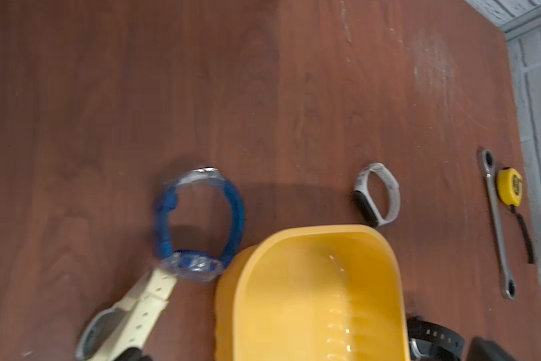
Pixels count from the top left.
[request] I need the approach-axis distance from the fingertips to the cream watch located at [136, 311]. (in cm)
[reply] Approximately 7.9 cm.
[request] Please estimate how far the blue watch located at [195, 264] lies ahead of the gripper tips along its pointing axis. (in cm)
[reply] Approximately 11.5 cm.
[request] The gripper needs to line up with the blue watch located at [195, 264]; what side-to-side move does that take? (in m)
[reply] 0.082 m to the left.
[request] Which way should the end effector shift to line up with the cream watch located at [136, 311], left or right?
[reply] Left.
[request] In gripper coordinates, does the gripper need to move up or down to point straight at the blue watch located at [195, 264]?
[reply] Down.
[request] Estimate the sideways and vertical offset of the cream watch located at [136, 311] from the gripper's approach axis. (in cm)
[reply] 10.6 cm to the left / 7.8 cm down.
